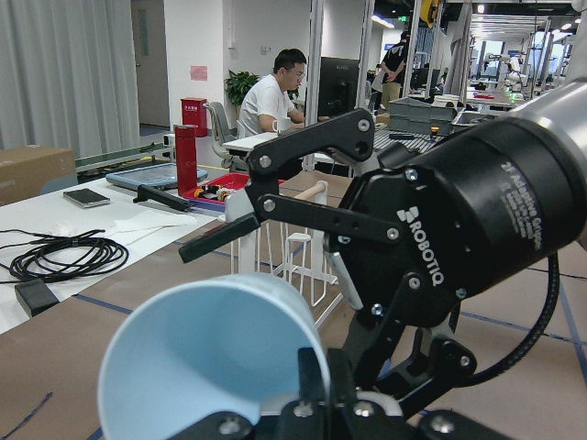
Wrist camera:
what's the real distance pixel (453, 346) to pixel (315, 151)
0.114 m
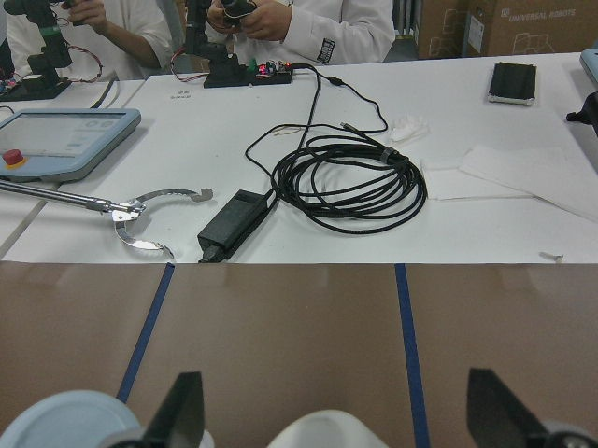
what's the real distance pixel (249, 189) to pixel (321, 37)
0.639 m
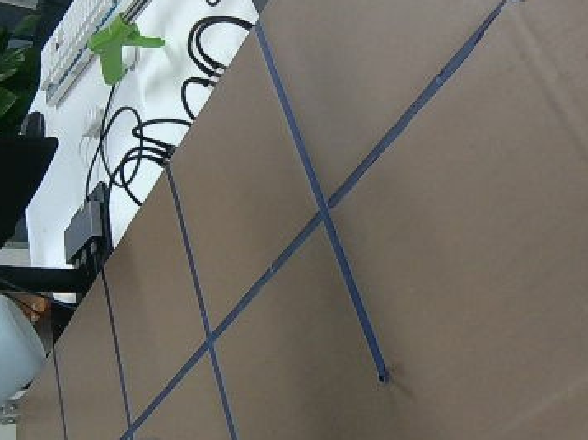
what's the real distance pixel (379, 317) to pixel (318, 117)
0.191 m
